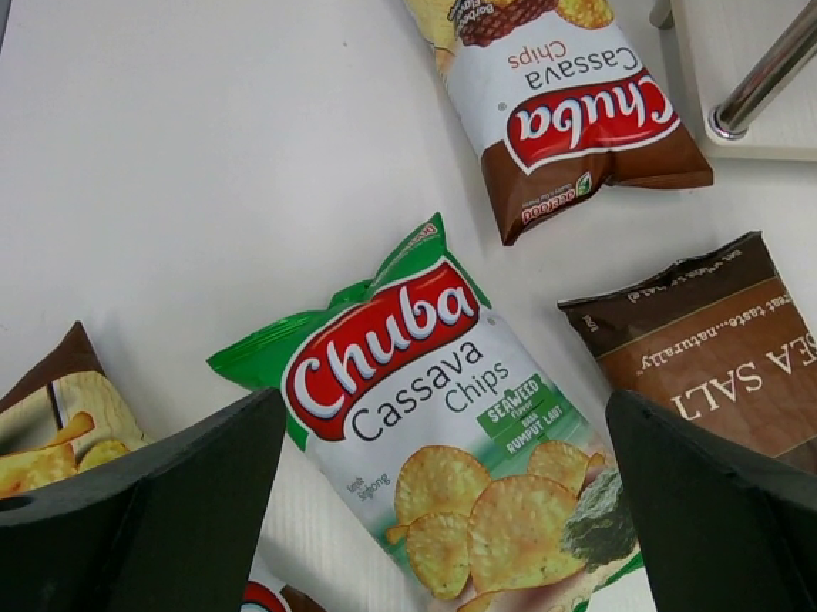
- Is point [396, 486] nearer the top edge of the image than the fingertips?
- No.
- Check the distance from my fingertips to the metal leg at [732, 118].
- 14.0 inches from the fingertips.
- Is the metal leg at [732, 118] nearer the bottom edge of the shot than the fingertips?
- No.
